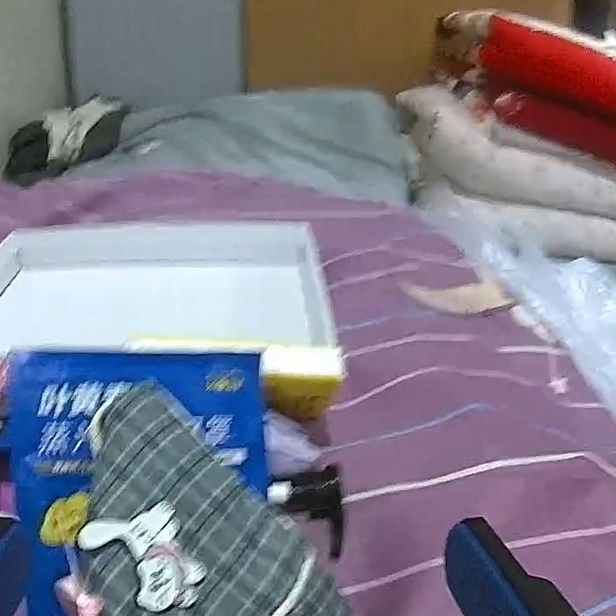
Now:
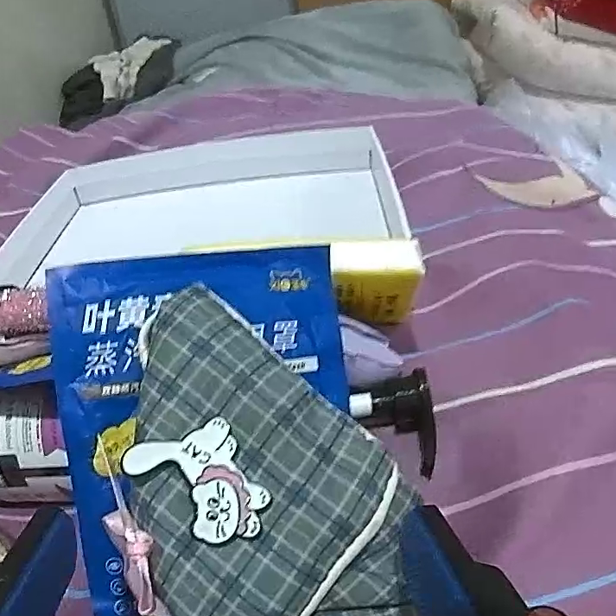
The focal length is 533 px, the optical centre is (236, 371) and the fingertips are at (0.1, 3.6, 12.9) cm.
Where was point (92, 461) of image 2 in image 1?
[40, 529]
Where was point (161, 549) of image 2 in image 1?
[110, 613]
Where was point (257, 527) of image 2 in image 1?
[192, 598]
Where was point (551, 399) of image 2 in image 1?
[453, 493]
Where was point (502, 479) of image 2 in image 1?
[405, 562]
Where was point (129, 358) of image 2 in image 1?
[79, 441]
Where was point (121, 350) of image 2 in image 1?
[73, 433]
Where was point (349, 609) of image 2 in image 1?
out of view
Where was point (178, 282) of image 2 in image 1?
[126, 374]
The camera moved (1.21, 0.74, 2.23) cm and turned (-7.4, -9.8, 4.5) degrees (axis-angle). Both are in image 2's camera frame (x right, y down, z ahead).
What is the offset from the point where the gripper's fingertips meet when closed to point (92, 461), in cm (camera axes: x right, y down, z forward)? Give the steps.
In image 1: (40, 529)
Lens distortion: too large to triangulate
Depth ≈ 16.3 cm
Right of the camera ≈ -4.6 cm
Down from the camera ≈ 2.9 cm
Offset = (right, down, depth) - fingertips = (-4.6, 2.9, 16.3) - (0.1, 3.6, 12.9) = (-4.7, -0.7, 3.4) cm
If I closed now, would that point be between the fingertips? no
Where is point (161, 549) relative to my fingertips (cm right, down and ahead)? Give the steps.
In image 1: (110, 613)
Lens distortion: too large to triangulate
Depth ≈ 12.4 cm
Right of the camera ≈ -1.8 cm
Down from the camera ≈ 4.3 cm
Offset = (right, down, depth) - fingertips = (-1.8, 4.3, 12.4) - (0.1, 3.6, 12.9) = (-1.9, 0.7, -0.5) cm
If I closed now, would that point be between the fingertips? yes
